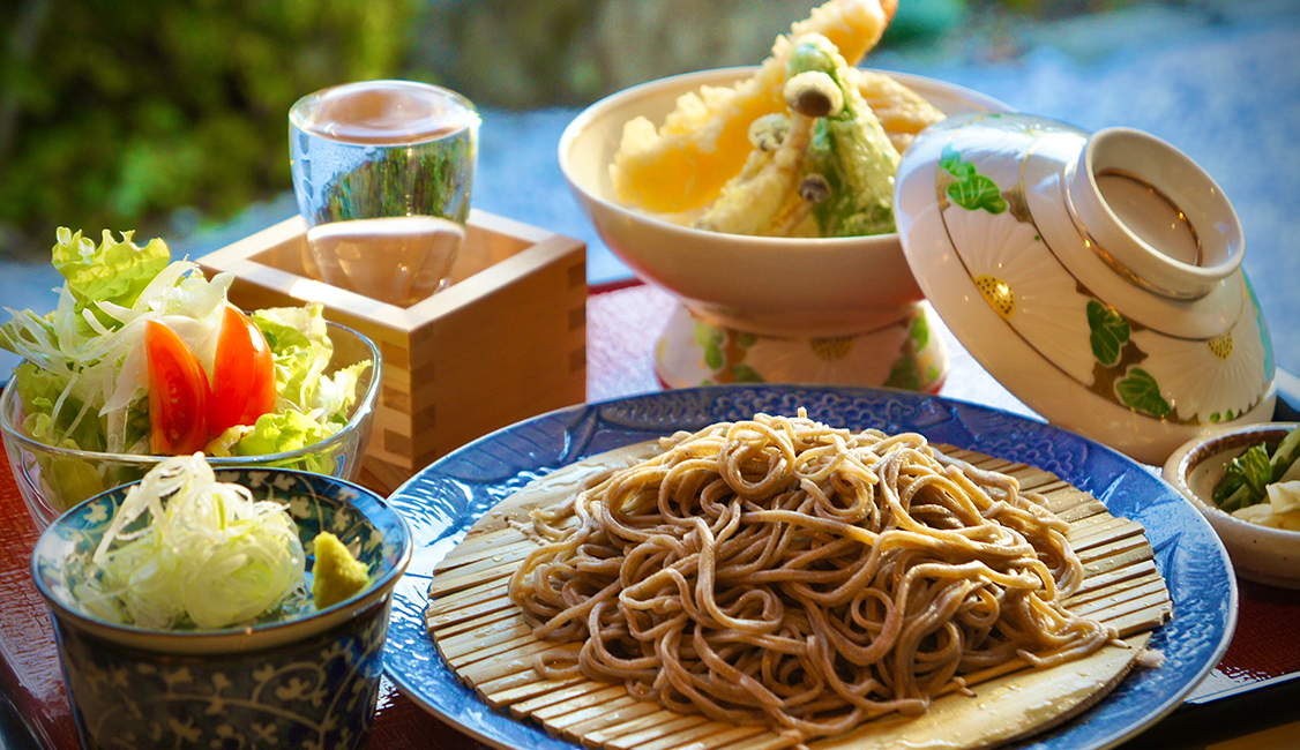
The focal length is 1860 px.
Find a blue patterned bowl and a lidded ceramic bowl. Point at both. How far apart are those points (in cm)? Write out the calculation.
Blue patterned bowl: at (241, 660), depth ≈ 41.5 cm
Lidded ceramic bowl: at (1090, 277), depth ≈ 56.4 cm
Gap across the image ≈ 24.3 cm
Depth gap = 56.4 - 41.5 = 14.9 cm
Total distance = √(gap across the image² + depth gap²) = √(24.3² + 14.9²) = 28.5 cm
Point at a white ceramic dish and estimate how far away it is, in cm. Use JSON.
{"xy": [731, 259], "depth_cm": 58.9}
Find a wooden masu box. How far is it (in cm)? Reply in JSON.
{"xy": [442, 335], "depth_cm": 59.3}
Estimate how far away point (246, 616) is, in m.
0.423
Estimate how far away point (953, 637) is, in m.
0.472
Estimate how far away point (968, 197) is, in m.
0.580
